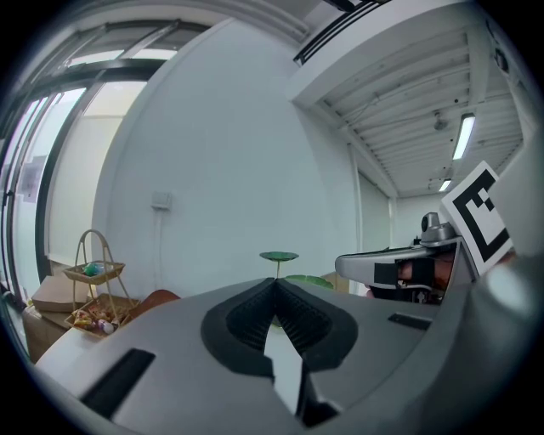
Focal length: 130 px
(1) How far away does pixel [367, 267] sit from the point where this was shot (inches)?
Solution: Approximately 4.0 inches.
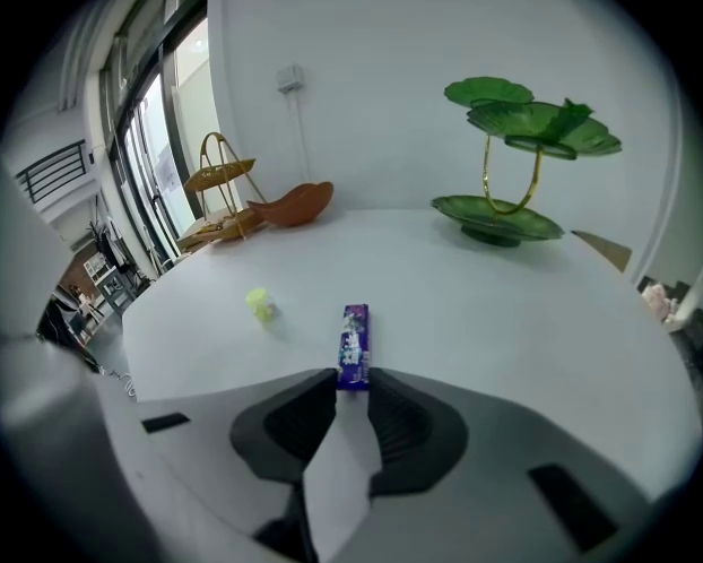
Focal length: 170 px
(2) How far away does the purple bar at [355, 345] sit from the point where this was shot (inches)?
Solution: Approximately 4.8 inches.
